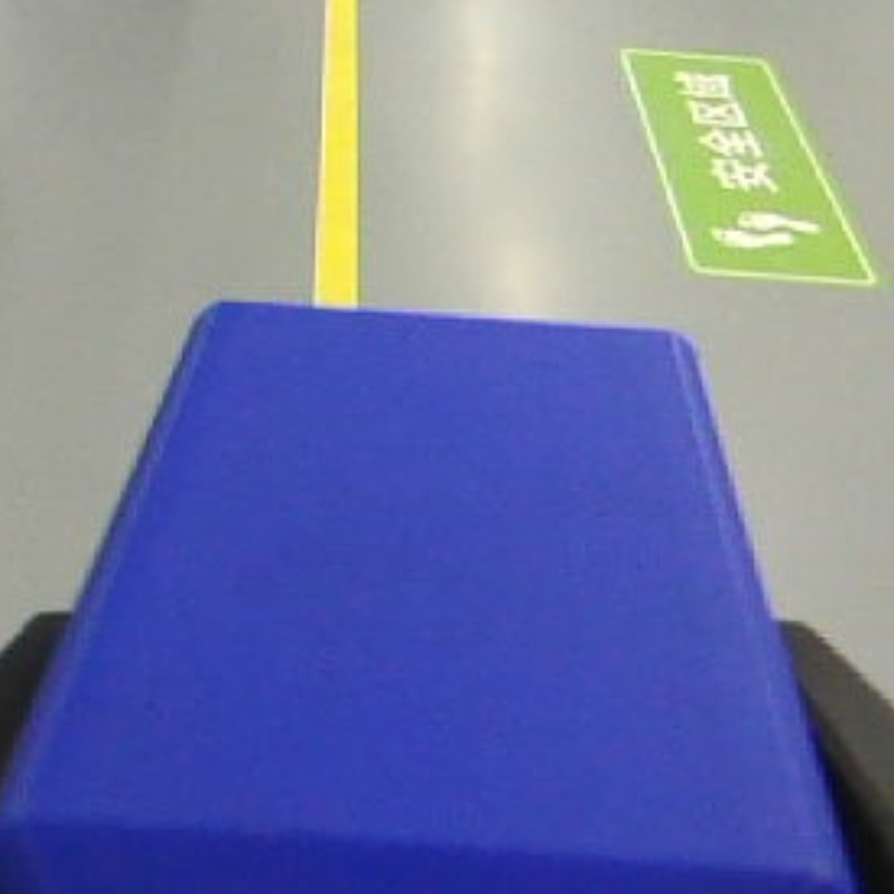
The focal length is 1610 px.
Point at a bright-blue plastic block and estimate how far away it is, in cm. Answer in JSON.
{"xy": [411, 840], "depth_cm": 8.3}
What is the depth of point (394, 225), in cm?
218.1
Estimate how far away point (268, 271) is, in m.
2.041
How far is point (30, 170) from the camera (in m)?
2.194
